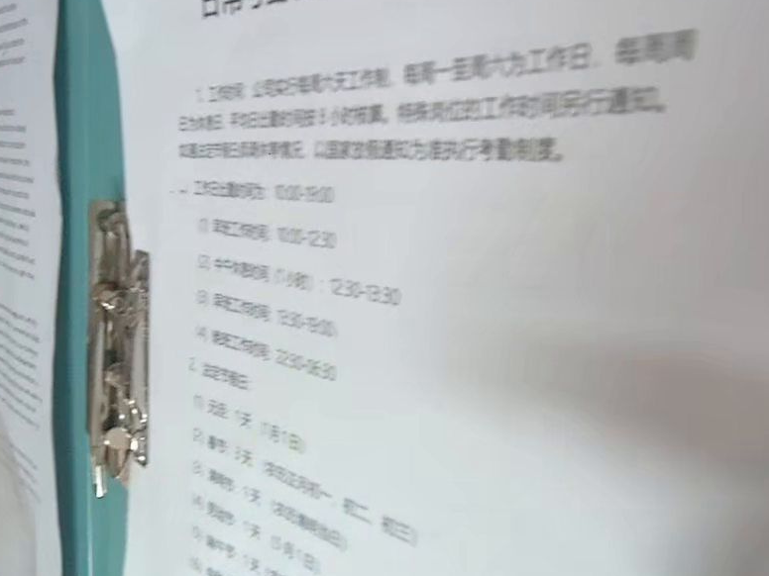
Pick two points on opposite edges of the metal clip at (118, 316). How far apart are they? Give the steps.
True size ≈ 9.3 cm
Edge pixels: (118, 201), (118, 480)
Size in the image = 480 - 201 = 279 px
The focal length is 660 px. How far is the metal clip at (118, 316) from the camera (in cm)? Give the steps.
Distance = focal length · true size / size in the image = 660 · 9.3 / 279 = 22.0 cm
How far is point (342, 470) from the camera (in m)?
0.160
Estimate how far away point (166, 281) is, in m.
0.206
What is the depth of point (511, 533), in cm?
13.0
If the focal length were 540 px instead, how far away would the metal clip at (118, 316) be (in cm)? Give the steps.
Distance = focal length · true size / size in the image = 540 · 9.3 / 279 = 18.0 cm
